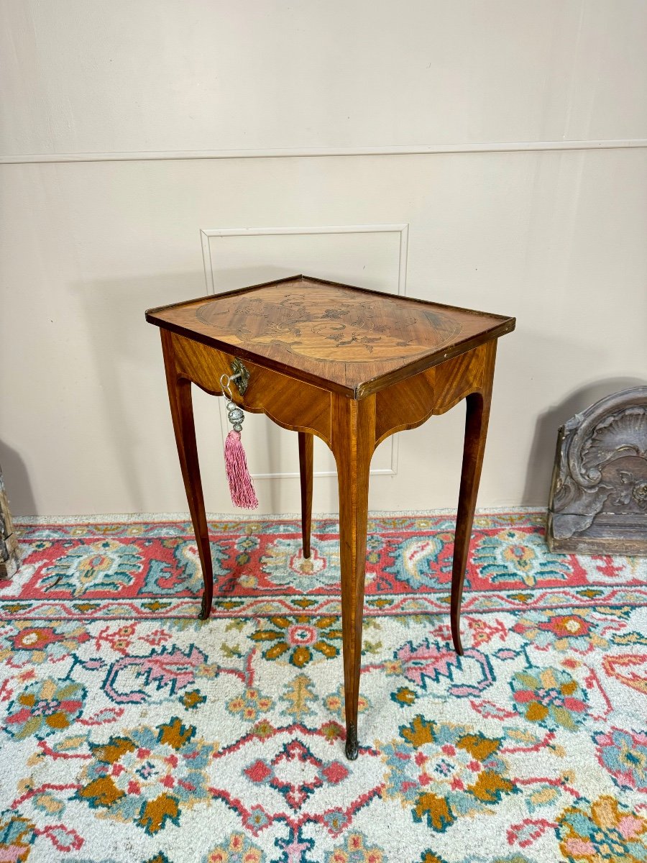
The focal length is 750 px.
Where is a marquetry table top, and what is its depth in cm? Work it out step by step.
Location: (332, 329)
Endpoints: (146, 316), (510, 329)
Size in pixels = sqrt((510 - 146)^2 + (329 - 316)^2) = 364 px
True size: about 66.4 cm
Depth = focal length * true size / size in pixels = 750 * 66.4 / 364 = 136.8 cm
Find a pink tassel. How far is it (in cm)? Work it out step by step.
Location: (238, 473)
Endpoints: (229, 431), (246, 508)
Size in pixels = sqrt((246 - 229)^2 + (508 - 431)^2) = 79 px
True size: about 14.7 cm
Depth = focal length * true size / size in pixels = 750 * 14.7 / 79 = 139.6 cm
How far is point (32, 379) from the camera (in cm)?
199.9
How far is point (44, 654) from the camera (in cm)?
168.5
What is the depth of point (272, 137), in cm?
172.8
